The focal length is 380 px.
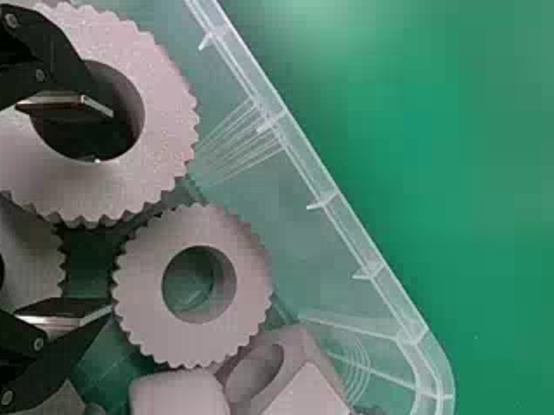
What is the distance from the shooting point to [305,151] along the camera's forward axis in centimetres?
18.7

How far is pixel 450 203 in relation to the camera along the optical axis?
1.455 feet

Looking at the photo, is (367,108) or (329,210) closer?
(329,210)

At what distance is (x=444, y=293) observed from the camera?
422 mm

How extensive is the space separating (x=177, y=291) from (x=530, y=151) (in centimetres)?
51.5

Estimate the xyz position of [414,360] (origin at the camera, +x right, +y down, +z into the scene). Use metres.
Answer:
(0.080, 0.089, 0.215)

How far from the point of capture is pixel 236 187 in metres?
0.249

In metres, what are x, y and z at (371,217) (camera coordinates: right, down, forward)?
(0.098, 0.010, 0.392)

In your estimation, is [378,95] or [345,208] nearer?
[345,208]

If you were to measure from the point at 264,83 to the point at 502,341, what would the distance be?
17.77 inches

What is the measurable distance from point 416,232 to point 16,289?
36.6cm

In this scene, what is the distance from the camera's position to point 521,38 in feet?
1.812

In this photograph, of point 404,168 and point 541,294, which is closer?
point 404,168

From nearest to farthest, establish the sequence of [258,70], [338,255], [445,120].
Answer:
[258,70], [338,255], [445,120]

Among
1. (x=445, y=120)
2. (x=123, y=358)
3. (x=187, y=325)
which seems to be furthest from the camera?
(x=445, y=120)

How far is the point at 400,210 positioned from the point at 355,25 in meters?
0.210

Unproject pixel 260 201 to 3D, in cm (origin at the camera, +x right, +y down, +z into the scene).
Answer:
(-1.0, -0.4, 23.6)

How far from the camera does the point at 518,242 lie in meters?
0.490

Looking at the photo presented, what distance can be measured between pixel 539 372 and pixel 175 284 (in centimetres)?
48.1

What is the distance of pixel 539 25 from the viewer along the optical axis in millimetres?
578

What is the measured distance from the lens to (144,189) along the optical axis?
18.4cm

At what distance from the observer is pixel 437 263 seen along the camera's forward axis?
423mm

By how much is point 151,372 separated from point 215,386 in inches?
3.00
